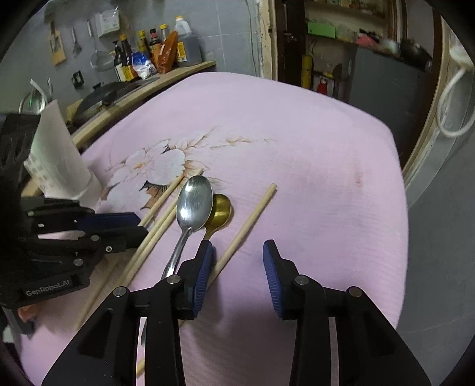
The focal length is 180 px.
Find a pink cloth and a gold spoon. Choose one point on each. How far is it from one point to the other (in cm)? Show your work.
Pink cloth: pixel (335, 216), depth ≈ 12.7 cm
Gold spoon: pixel (221, 212), depth ≈ 13.6 cm
Gap in the image plane ≈ 8.8 cm
Depth gap = 13.6 - 12.7 = 0.9 cm
Distance = √(gap in the image plane² + depth gap²) = √(8.8² + 0.9²) = 8.8 cm
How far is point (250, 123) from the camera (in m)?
0.22
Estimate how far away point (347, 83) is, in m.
0.77
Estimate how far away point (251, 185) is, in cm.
15.7
